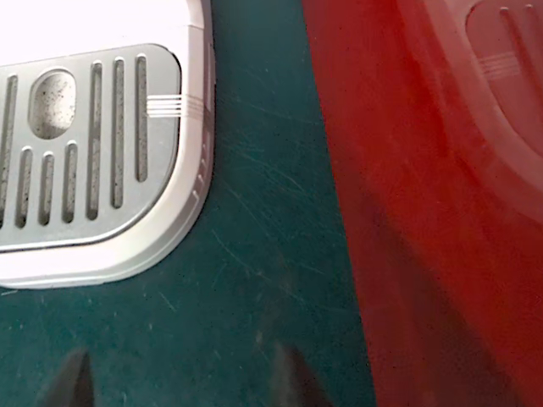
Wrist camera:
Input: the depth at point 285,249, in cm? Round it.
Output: Around 22 centimeters.
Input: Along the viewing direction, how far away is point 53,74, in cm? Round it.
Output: Around 22 centimeters.
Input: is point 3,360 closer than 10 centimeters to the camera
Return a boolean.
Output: False
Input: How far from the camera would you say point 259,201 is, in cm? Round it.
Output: Around 22 centimeters.
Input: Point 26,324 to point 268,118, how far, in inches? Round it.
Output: Around 5 inches.
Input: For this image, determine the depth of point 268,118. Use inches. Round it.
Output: Around 9 inches.
